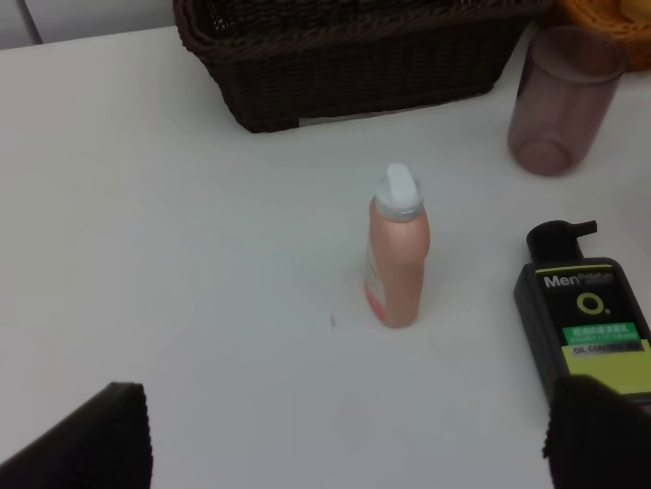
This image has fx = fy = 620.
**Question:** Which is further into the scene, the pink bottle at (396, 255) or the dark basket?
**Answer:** dark basket

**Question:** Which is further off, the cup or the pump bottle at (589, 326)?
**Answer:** cup

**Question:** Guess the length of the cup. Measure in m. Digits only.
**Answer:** 0.109

